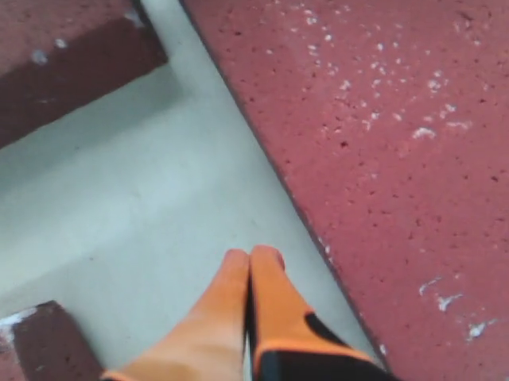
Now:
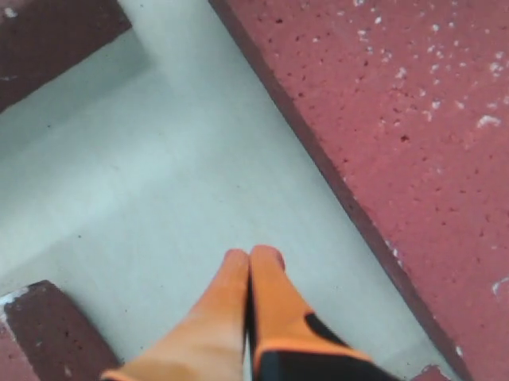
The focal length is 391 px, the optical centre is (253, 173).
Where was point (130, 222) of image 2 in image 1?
[142, 251]
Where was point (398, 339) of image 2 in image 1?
out of view
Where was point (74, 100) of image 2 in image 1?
[104, 125]
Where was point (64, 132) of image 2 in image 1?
[90, 155]
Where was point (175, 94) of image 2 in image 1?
[202, 129]
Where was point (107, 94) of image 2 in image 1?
[137, 123]
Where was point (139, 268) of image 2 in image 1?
[146, 298]
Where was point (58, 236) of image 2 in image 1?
[71, 256]
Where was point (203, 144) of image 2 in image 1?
[224, 181]
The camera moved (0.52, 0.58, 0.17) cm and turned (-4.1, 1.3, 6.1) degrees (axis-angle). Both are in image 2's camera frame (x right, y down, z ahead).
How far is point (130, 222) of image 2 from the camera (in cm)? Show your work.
Same point in image 1: (142, 251)
Lens distortion: small
Corrected for the turn = (142, 251) rotated by (4.1, -1.3, -6.1) degrees = (141, 234)
Parallax in y = 234 - 222 = 12 px
Pixels from centre = 234 - 173 = 61 px
Depth = (focal length * move down - pixels from centre * move ahead) / parallax = (391 * 0.58 - 61 * 0.17) / 12 = (226.78 - 10.37) / 12 = 216.41 / 12 = 18.0 cm
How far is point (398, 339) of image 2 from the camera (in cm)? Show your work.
Same point in image 1: out of view, so can't triangulate
Estimated depth ≈ 17.2 cm
